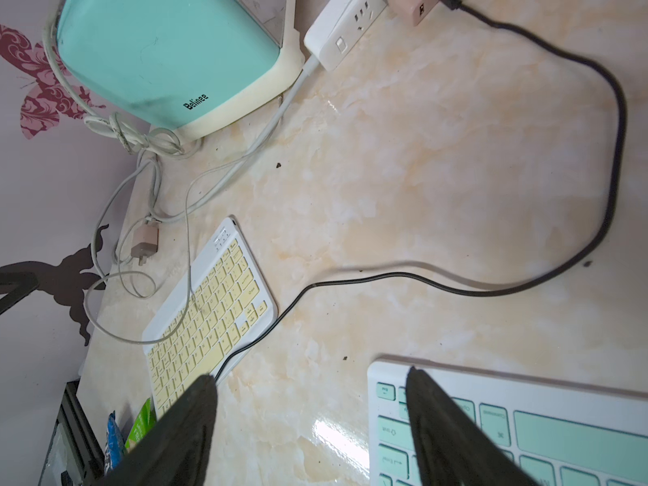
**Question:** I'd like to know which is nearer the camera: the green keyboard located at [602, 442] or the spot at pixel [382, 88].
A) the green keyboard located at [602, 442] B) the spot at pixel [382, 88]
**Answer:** A)

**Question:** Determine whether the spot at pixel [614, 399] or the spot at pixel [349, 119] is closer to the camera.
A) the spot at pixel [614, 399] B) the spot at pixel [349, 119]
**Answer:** A)

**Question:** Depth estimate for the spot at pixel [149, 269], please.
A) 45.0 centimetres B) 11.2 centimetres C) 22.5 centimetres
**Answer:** A)

